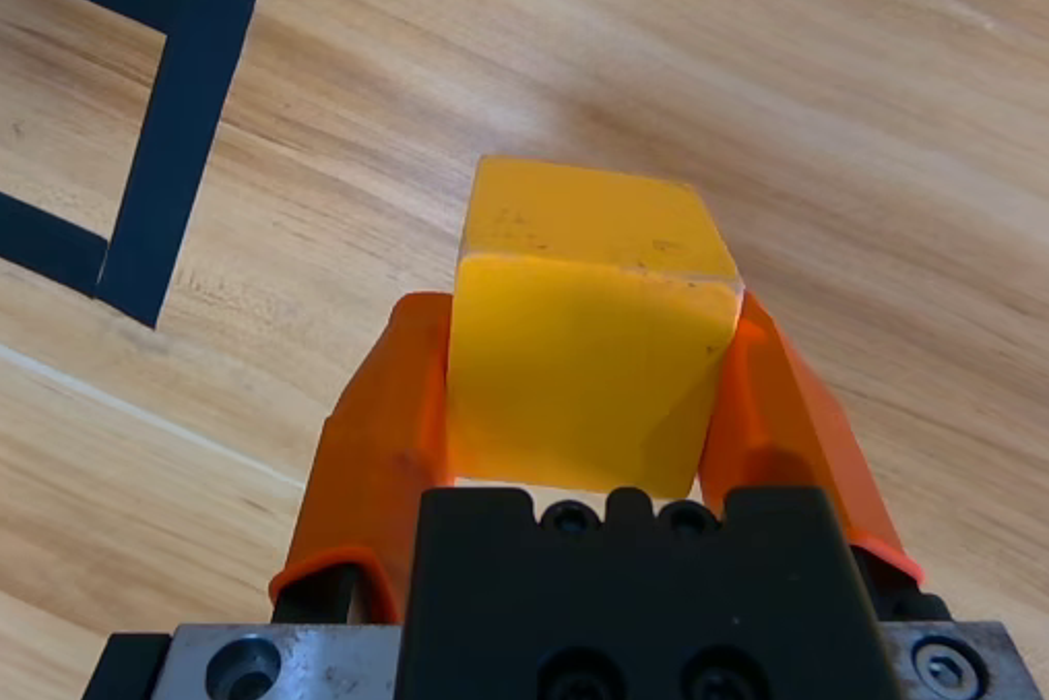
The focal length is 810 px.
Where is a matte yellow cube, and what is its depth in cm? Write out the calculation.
Position in the image: (599, 290)
Edges: (454, 313), (726, 347)
Size in the image = √((726 − 454)² + (347 − 313)²) = 274 px
Physical size ≈ 4.2 cm
Depth = focal length × physical size / size in the image = 810 × 4.2 / 274 = 12.4 cm
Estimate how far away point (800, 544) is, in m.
0.077
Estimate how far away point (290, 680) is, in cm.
7.5
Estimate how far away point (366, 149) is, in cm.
21.4
